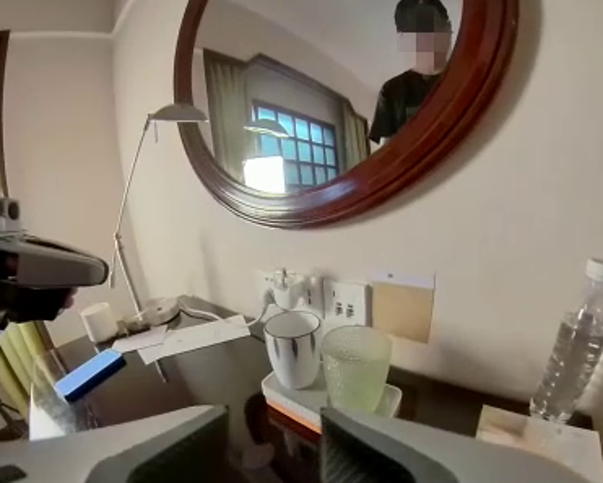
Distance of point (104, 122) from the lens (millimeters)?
1054 millimeters or so.

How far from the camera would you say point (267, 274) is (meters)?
0.558 meters.

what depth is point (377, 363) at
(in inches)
Its depth is about 8.7 inches.

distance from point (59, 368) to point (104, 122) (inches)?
Around 49.6 inches.

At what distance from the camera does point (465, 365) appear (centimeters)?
About 31.5 centimeters from the camera.

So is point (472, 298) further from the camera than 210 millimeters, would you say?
Yes

